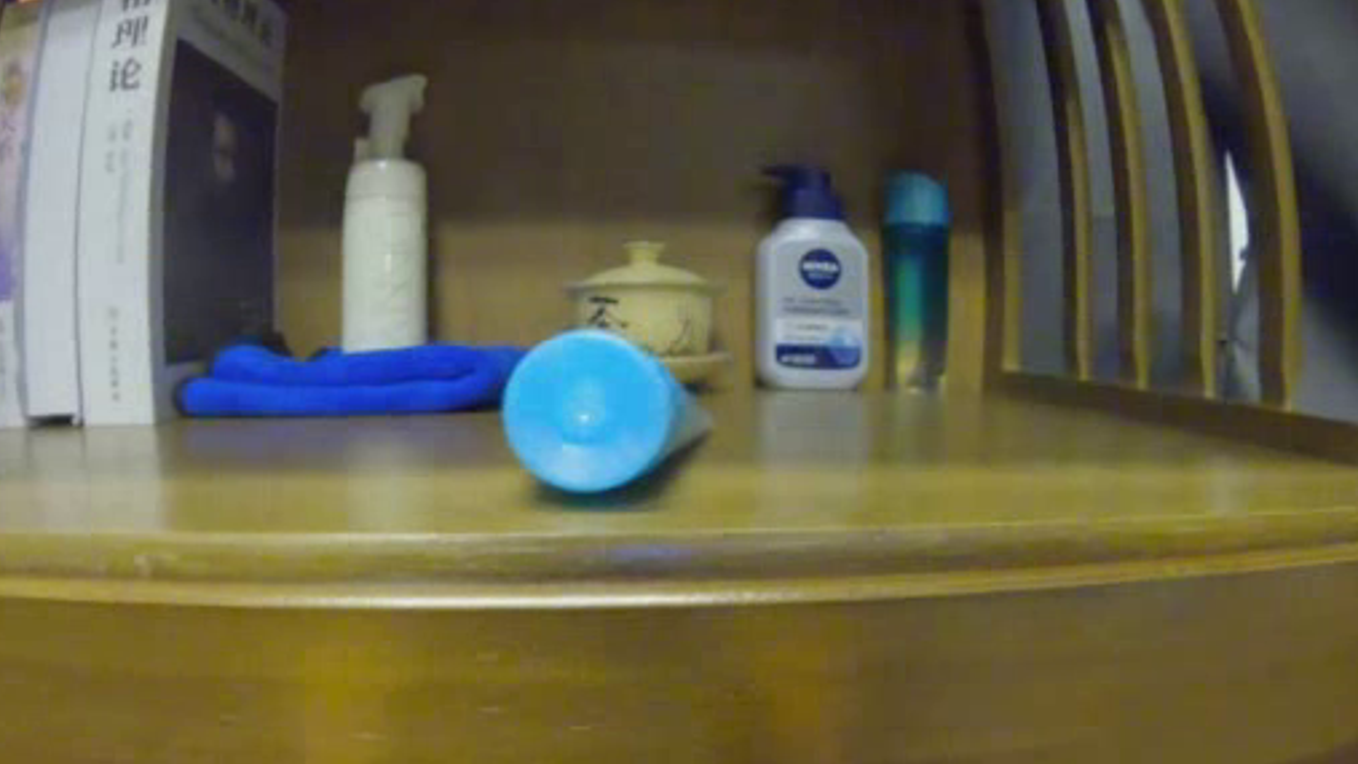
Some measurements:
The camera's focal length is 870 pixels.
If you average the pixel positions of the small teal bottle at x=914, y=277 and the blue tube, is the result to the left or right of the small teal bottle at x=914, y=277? left
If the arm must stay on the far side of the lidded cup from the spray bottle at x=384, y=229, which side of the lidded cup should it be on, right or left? right
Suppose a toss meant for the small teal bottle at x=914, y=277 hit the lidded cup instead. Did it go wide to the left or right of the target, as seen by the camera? left
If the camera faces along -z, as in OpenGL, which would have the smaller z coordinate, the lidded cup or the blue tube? the lidded cup
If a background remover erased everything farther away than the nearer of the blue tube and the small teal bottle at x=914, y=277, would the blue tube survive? yes
